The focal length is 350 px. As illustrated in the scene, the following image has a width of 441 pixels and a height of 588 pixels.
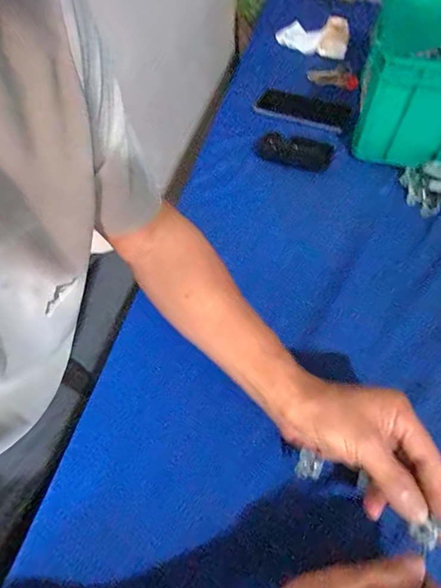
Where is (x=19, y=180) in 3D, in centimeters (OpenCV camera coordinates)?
(-13.2, -7.5, 23.3)

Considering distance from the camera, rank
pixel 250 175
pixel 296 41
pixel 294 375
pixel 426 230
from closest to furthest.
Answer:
1. pixel 294 375
2. pixel 426 230
3. pixel 250 175
4. pixel 296 41

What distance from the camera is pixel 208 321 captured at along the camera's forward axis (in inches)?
13.50

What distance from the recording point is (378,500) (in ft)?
0.880

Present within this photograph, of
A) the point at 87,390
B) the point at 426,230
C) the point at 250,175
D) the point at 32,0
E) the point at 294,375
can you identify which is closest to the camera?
the point at 32,0

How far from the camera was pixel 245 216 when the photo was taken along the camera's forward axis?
26.92 inches

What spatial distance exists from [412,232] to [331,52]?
0.500 metres

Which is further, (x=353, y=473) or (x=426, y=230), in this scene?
(x=426, y=230)

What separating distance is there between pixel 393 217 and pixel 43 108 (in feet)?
1.567

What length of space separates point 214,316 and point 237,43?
137.7 cm

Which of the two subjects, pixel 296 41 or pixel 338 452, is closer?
pixel 338 452

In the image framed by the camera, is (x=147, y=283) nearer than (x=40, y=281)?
No

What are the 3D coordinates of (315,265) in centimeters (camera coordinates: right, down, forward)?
(17.2, -5.1, 64.1)

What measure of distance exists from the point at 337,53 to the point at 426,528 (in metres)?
0.845

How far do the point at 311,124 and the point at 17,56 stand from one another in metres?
0.492

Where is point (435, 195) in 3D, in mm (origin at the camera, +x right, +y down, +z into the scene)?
(290, -132, 476)

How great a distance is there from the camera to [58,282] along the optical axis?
0.966 ft

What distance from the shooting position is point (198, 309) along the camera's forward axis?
1.137 feet

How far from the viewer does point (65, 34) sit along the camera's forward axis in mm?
204

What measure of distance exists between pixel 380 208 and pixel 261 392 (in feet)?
1.226

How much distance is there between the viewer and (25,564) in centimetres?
27.6

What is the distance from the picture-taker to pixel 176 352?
1.213 feet

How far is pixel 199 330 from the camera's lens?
35.1 centimetres
